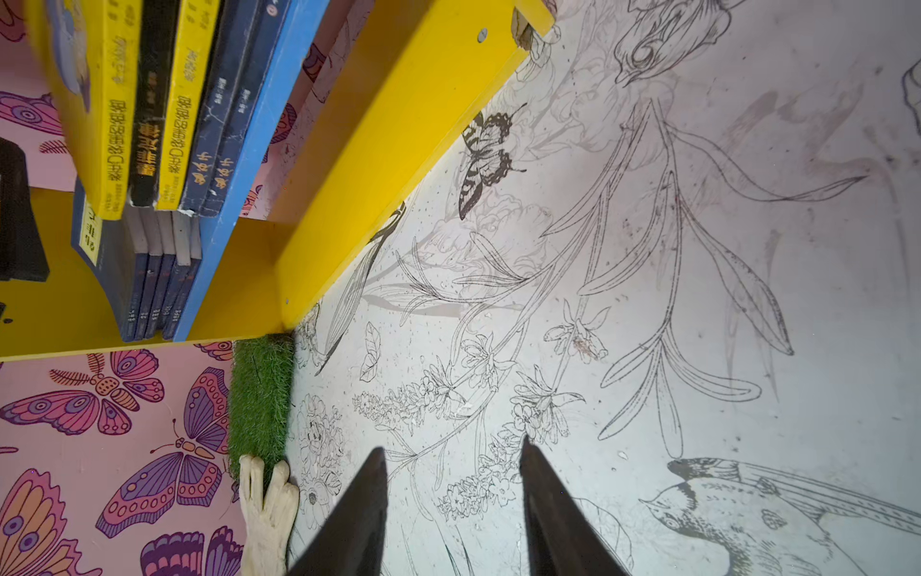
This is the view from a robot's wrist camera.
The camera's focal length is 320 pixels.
<question>Consider two claims. First: the yellow book @ column 84, row 37 is farther from the lens than the navy book @ column 110, row 243. Second: the navy book @ column 110, row 243 is farther from the lens than the yellow book @ column 84, row 37. Which one is correct, the second claim or the first claim?
A. the second claim B. the first claim</question>
<answer>A. the second claim</answer>
<question>Viewed in portrait after an anticlockwise quarter-turn, does the yellow book @ column 84, row 37 lie toward the bottom or top?
A. bottom B. top</question>
<answer>A. bottom</answer>
<question>In a Cartesian frame with y pointing up over the image, would subtracting the y of the yellow book @ column 84, row 37 from the y of the navy book @ column 110, row 243 give a negative or positive number?
A. positive B. negative</question>
<answer>B. negative</answer>
<question>Would the navy book @ column 110, row 243 take up less of the picture if it were relocated to the yellow book @ column 84, row 37's position?
A. yes B. no</question>
<answer>B. no</answer>
